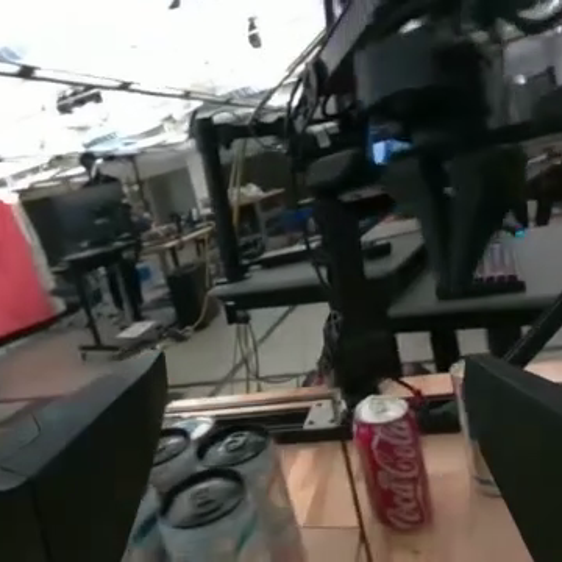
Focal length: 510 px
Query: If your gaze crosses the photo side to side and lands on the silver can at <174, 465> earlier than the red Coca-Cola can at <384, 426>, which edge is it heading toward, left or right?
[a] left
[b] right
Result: b
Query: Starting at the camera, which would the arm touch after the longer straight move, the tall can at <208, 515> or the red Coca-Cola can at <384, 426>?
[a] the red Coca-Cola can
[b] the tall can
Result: a
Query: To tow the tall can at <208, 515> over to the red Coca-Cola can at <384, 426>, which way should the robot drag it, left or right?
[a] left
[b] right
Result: b
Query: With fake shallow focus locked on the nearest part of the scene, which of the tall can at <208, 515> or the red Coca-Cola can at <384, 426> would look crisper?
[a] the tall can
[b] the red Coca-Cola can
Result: a
